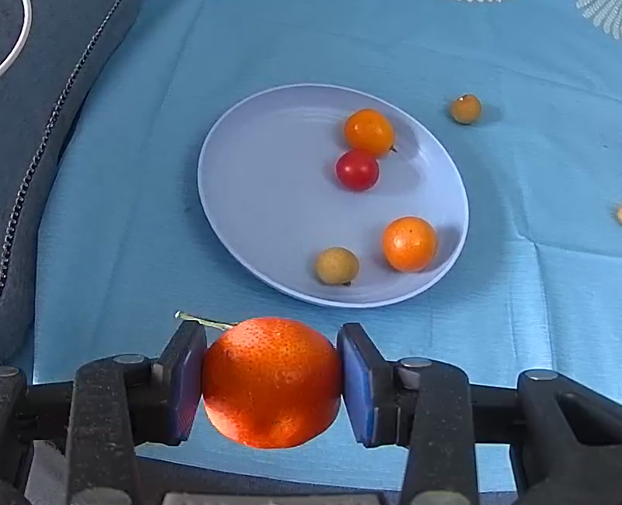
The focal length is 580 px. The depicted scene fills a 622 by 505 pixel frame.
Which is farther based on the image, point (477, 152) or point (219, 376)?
point (477, 152)

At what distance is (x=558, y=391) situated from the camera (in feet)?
0.30

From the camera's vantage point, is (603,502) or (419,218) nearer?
(603,502)

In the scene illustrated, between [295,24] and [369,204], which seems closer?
[369,204]

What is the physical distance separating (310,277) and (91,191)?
0.503 feet

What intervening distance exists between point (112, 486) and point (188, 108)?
39.8cm

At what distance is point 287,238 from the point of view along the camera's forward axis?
0.39 meters

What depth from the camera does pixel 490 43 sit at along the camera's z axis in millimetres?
556

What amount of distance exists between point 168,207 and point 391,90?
9.08 inches

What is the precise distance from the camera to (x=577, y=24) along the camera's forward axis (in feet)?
1.98

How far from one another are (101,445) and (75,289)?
27.1cm

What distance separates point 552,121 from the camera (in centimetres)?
51.1

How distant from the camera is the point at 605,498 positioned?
0.06 meters

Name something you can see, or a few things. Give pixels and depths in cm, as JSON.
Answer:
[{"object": "pale blue plate", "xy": [259, 174], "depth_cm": 40.7}, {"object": "yellowish fruit", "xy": [336, 266], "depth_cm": 36.5}, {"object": "red cherry tomato", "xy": [357, 170], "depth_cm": 40.5}]

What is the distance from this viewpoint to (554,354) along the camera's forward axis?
1.246ft

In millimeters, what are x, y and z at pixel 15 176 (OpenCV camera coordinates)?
(-181, -44, 320)

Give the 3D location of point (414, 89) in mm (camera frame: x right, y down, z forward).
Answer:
(94, -145, 500)

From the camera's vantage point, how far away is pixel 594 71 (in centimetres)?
56.6
